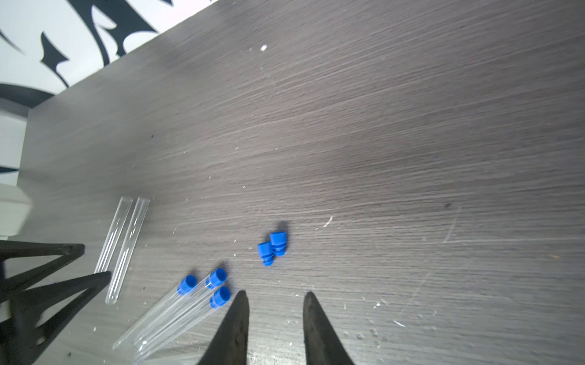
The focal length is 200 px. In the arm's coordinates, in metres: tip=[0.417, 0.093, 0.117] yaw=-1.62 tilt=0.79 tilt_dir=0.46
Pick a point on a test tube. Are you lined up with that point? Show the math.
Test tube: at (143, 202)
Where the gripper would land, going straight down: (333, 266)
Gap right in the image ≈ -0.293 m
Gap up in the image ≈ 0.069 m
Image right, in the arm's axes = (cos(yaw), sin(yaw)) = (cos(-1.62), sin(-1.62)) = (-0.049, -0.999)
Image up, in the arm's axes = (-sin(yaw), cos(yaw)) = (0.999, -0.049)
Move = gap right × image right + gap up × image up = -0.293 × (-0.049, -0.999) + 0.069 × (0.999, -0.049) = (0.083, 0.289) m
Goal = tip + move = (0.417, 0.093) + (0.083, 0.289) = (0.500, 0.382) m
Length of the move = √(0.083² + 0.289²) = 0.301 m
Lined up (within 0.02 m)? 0.301 ≥ 0.02, so no
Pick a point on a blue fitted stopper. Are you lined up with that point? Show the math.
Blue fitted stopper: at (187, 283)
Where the gripper would land, going straight down: (333, 266)
Gap right in the image ≈ -0.168 m
Gap up in the image ≈ -0.028 m
Image right, in the arm's axes = (cos(yaw), sin(yaw)) = (cos(-1.62), sin(-1.62)) = (-0.049, -0.999)
Image up, in the arm's axes = (-sin(yaw), cos(yaw)) = (0.999, -0.049)
Move = gap right × image right + gap up × image up = -0.168 × (-0.049, -0.999) + (-0.028) × (0.999, -0.049) = (-0.020, 0.169) m
Goal = tip + move = (0.417, 0.093) + (-0.020, 0.169) = (0.397, 0.262) m
Length of the move = √((-0.020)² + 0.169²) = 0.170 m
Lined up (within 0.02 m)? 0.170 ≥ 0.02, so no
